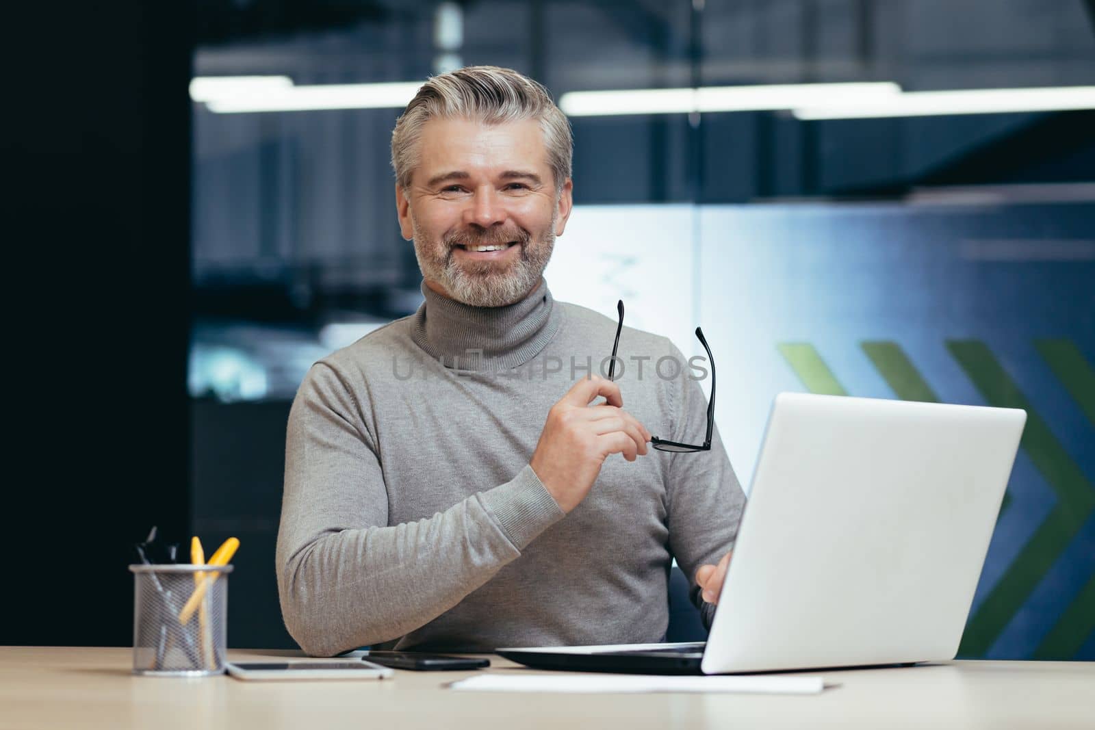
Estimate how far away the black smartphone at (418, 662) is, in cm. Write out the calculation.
Edge pixels: (361, 658), (488, 666)
Physical size across the line of sight ≈ 10.9 cm
Size in pixels = √((488 − 361)² + (666 − 658)²) = 127 px
Focal length ≈ 2820 px
Distance from the camera = focal length × physical size / size in pixels = 2820 × 10.9 / 127 = 242.0 cm
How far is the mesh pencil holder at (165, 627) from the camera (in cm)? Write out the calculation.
Edge pixels: (180, 564), (180, 675)
Physical size across the line of sight ≈ 9.3 cm
Size in pixels = 675 − 564 = 111 px
Distance from the camera = focal length × physical size / size in pixels = 2820 × 9.3 / 111 = 236.3 cm
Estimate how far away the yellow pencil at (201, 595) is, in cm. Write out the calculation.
Edge pixels: (193, 536), (212, 669)
Physical size across the line of sight ≈ 11.2 cm
Size in pixels = √((212 − 193)² + (669 − 536)²) = 134 px
Distance from the camera = focal length × physical size / size in pixels = 2820 × 11.2 / 134 = 235.7 cm
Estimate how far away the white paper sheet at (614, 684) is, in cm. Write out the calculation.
Edge pixels: (455, 681), (826, 686)
Physical size across the line of sight ≈ 30.0 cm
Size in pixels = √((826 − 455)² + (686 − 681)²) = 371 px
Distance from the camera = focal length × physical size / size in pixels = 2820 × 30.0 / 371 = 228.0 cm
